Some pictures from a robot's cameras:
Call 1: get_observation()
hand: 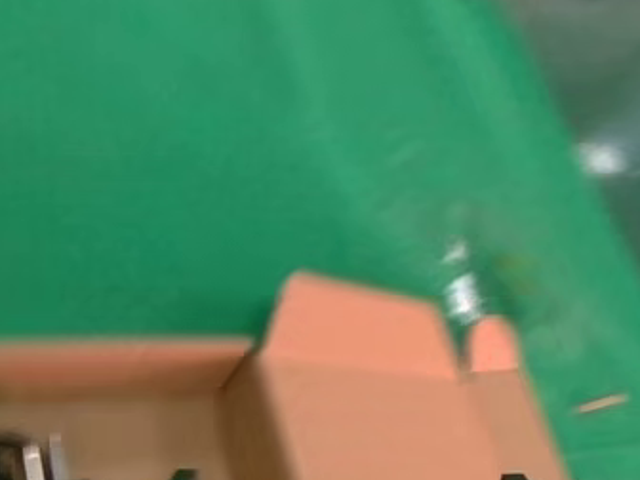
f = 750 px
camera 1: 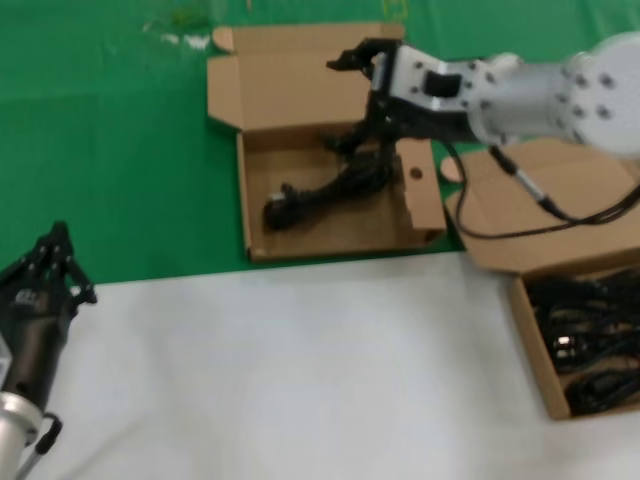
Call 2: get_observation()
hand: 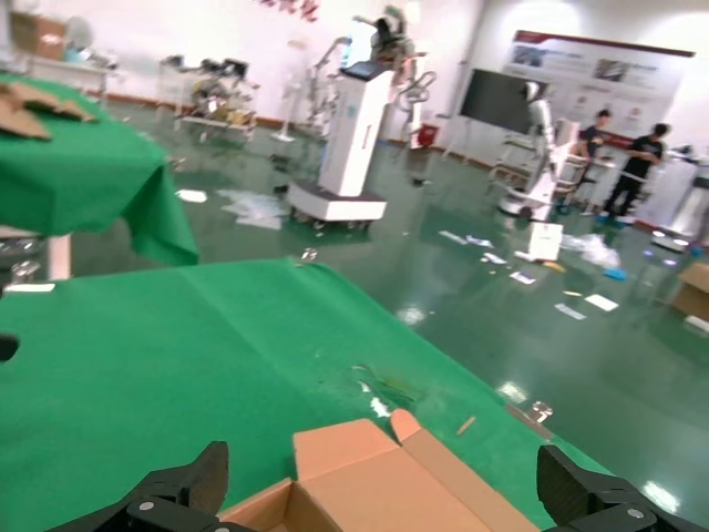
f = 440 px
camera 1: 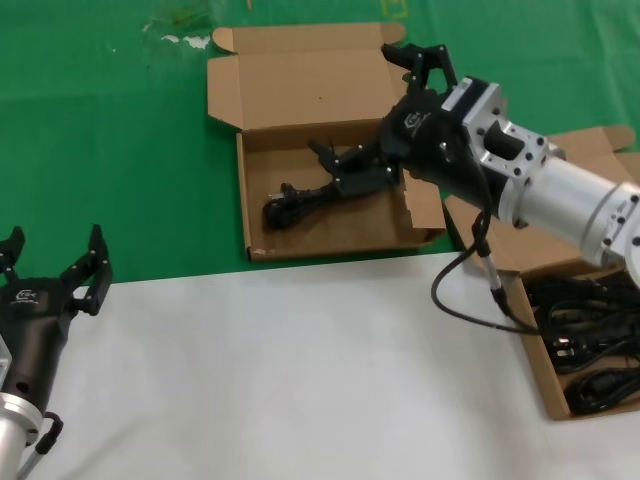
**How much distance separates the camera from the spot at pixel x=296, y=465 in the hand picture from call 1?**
The depth is 334 mm.

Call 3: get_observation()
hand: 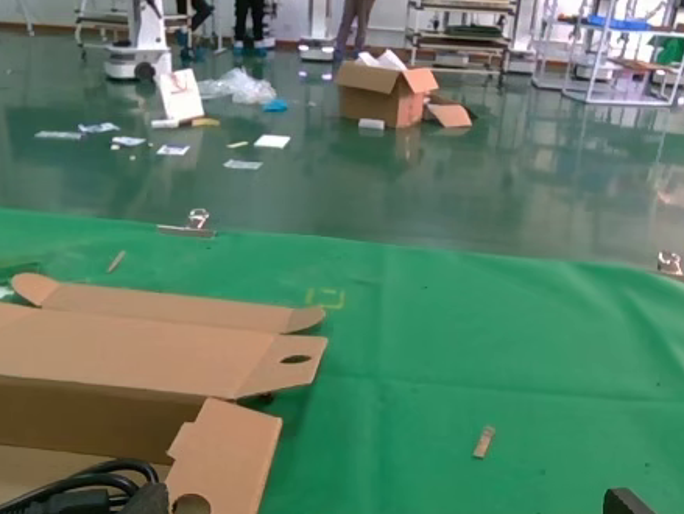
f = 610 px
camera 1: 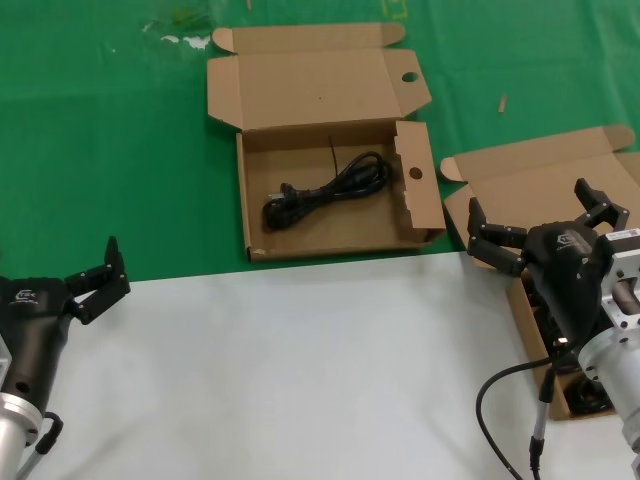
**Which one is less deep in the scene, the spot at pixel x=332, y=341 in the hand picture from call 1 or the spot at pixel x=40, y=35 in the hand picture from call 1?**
The spot at pixel x=332, y=341 in the hand picture from call 1 is closer.

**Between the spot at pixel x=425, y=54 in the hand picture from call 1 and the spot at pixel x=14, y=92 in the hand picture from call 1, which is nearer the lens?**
Looks like the spot at pixel x=14, y=92 in the hand picture from call 1.

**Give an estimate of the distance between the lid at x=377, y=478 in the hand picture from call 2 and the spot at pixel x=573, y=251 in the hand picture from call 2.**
It comes to 4546 mm.

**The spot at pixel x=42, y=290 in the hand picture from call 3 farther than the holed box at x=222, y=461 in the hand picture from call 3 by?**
The gap is 259 mm.

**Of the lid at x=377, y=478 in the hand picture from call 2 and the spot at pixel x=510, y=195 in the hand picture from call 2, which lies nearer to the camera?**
It's the lid at x=377, y=478 in the hand picture from call 2.

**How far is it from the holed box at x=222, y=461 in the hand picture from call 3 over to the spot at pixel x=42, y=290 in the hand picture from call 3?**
I'd say 352 mm.

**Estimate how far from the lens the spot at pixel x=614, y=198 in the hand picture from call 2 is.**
It's 5660 mm away.

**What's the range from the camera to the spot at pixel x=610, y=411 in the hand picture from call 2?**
Somewhere near 2141 mm.

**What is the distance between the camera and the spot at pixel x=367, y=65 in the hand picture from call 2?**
2736 mm.

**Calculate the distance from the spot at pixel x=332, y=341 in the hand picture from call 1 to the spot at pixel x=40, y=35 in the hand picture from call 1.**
The distance is about 267 mm.

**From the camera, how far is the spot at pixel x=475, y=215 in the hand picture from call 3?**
It's about 2983 mm away.

